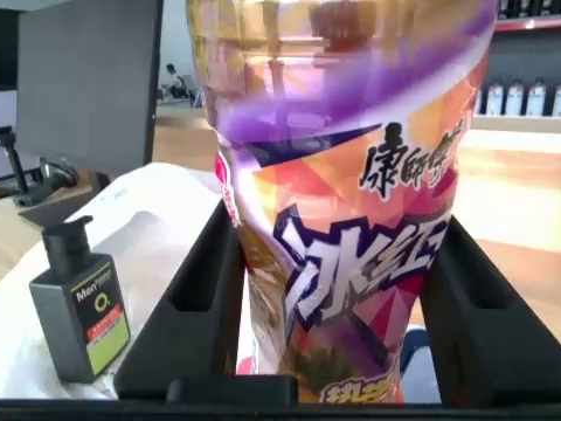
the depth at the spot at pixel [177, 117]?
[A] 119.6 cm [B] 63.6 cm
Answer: B
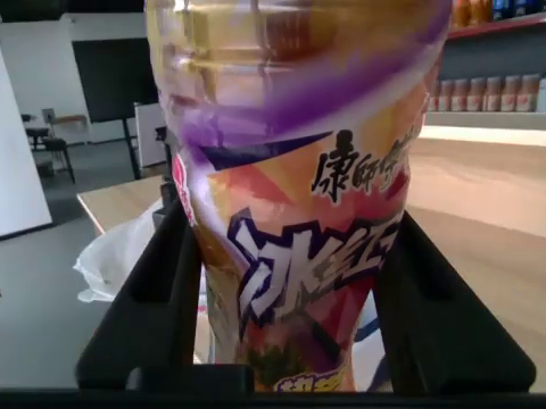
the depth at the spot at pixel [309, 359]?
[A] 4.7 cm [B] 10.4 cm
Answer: B
